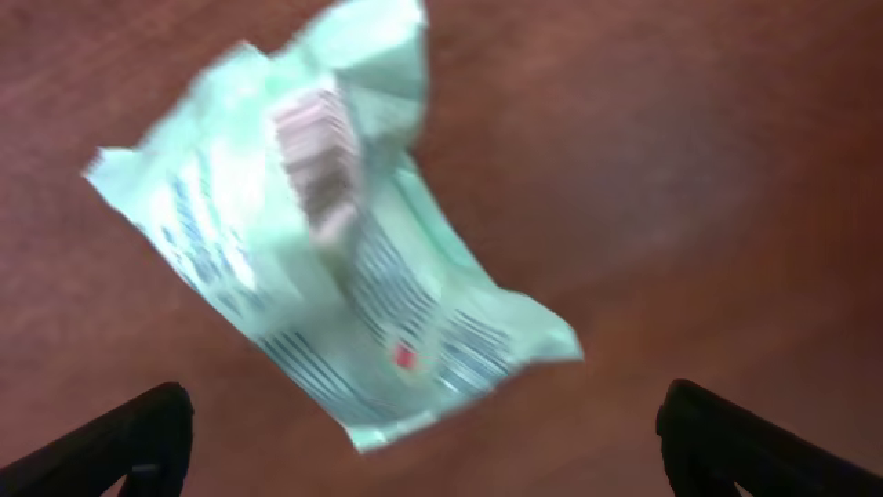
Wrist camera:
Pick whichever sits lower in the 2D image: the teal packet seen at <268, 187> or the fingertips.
the fingertips
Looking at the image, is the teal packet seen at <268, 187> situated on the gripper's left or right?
left
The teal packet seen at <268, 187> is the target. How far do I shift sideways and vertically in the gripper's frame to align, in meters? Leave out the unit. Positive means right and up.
-0.032, 0.046
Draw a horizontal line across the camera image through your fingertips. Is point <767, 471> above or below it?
below
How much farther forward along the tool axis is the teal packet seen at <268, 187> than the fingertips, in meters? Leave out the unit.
0.010
